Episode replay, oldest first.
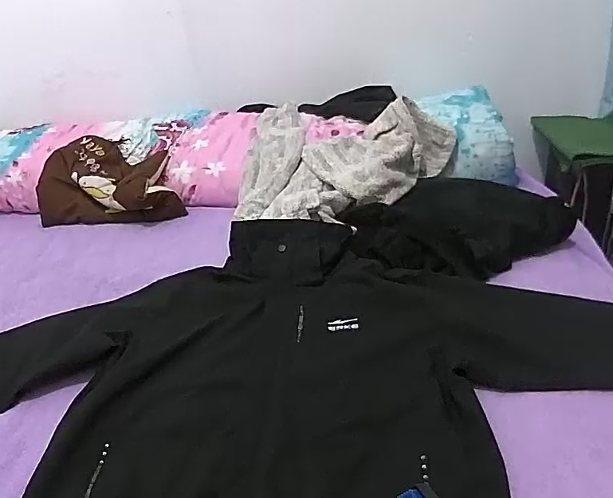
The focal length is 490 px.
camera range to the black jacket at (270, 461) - 21.1 in
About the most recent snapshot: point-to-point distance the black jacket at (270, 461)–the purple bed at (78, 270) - 28.8 in
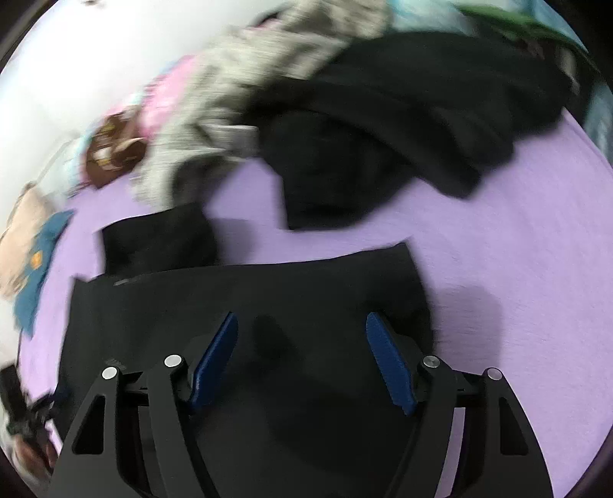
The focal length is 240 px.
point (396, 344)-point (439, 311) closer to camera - point (396, 344)
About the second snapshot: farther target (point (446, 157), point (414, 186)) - point (414, 186)
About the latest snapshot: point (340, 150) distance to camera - 8.2 in
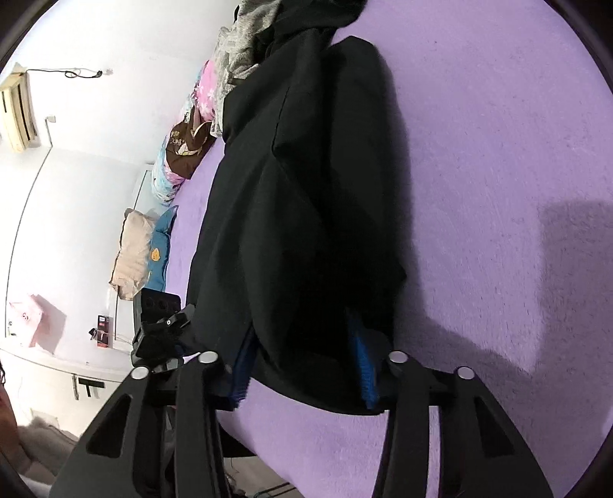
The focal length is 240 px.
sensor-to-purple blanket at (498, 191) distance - 3.1 in
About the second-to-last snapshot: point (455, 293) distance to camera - 6.0 in
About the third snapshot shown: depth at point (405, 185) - 5.2 in
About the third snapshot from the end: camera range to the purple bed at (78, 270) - 41.2 in
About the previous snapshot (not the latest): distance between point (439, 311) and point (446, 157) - 5.7 in
